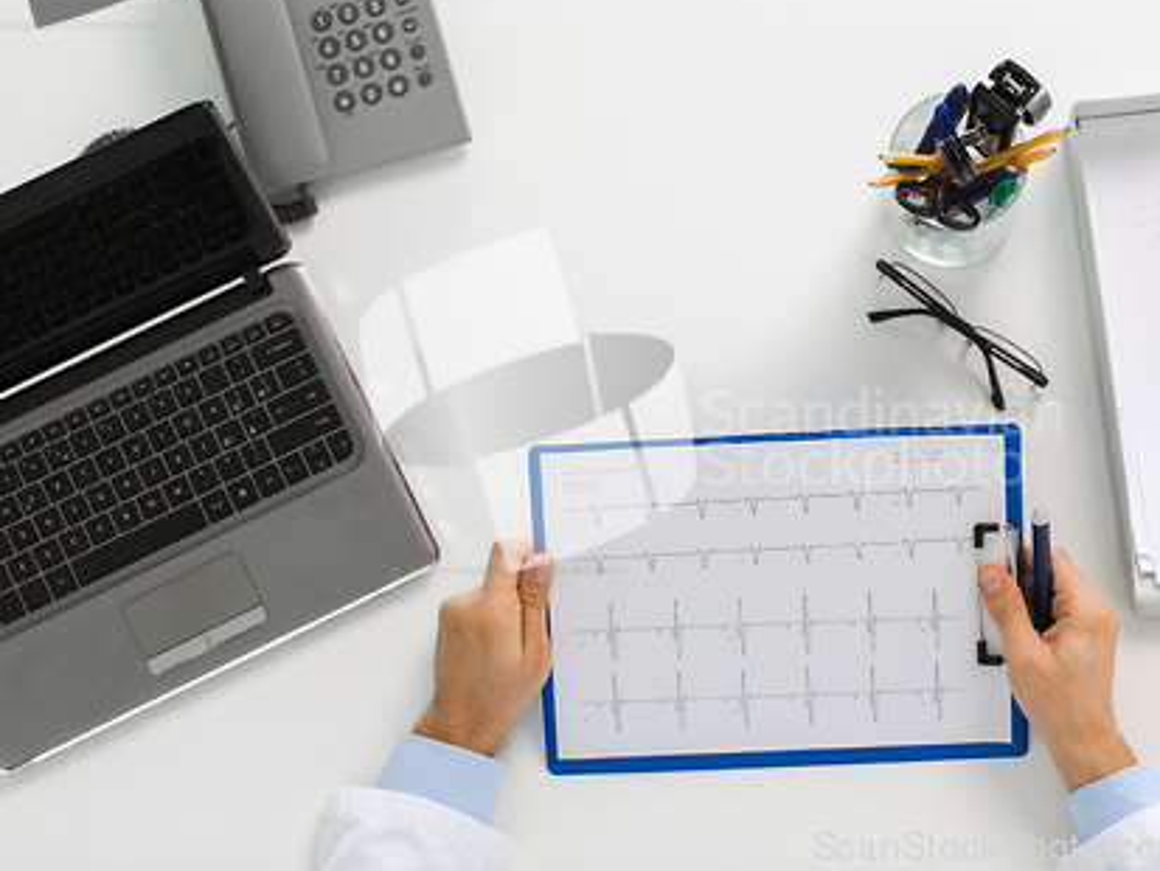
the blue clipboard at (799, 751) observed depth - 0.746 m
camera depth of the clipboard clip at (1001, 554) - 0.738 m
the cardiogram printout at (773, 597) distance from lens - 0.746 m
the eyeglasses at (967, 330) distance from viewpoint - 0.731 m
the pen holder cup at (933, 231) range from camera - 0.719 m
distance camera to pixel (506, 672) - 0.730 m
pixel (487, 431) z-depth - 0.763 m
